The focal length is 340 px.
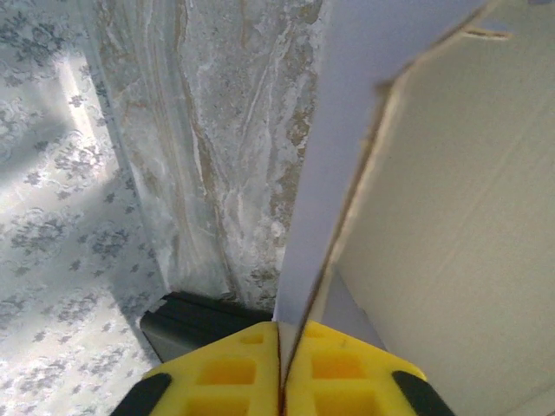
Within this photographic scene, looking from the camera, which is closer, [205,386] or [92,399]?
[205,386]

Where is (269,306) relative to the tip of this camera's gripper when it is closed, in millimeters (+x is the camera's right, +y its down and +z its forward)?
(-11, 66, 257)

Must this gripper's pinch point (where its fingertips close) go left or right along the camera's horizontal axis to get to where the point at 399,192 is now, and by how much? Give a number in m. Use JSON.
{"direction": "right", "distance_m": 0.074}

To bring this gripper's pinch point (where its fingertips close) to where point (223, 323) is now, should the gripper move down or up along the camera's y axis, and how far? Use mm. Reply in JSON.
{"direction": "down", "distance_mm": 86}

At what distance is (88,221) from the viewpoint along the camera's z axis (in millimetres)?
387

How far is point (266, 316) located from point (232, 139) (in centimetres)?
18.8

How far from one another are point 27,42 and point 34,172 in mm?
116

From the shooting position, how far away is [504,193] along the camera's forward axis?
0.590ft

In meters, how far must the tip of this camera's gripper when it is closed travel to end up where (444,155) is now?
0.144

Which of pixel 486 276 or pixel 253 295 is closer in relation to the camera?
pixel 486 276

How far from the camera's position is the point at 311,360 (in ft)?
0.232

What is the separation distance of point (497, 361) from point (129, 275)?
1.394ft

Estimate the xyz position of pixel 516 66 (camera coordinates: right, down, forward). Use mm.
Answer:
(105, -63, 148)

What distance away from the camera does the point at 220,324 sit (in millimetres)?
356

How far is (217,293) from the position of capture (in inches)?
15.74

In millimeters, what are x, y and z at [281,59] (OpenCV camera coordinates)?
(2, -90, 204)

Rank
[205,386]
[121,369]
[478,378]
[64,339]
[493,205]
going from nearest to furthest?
[205,386] → [493,205] → [478,378] → [64,339] → [121,369]

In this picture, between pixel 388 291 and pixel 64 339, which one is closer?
pixel 388 291

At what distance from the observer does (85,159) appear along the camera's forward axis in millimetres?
362

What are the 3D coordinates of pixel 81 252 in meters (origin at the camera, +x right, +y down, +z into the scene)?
(-0.230, 0.052, 0.391)

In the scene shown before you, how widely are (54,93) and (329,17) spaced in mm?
276

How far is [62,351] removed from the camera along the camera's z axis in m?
0.412

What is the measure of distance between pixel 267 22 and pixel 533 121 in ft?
0.488

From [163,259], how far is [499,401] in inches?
14.63

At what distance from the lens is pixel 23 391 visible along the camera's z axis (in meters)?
0.387

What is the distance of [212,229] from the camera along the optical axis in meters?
0.338

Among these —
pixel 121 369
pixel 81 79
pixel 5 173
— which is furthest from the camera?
pixel 121 369
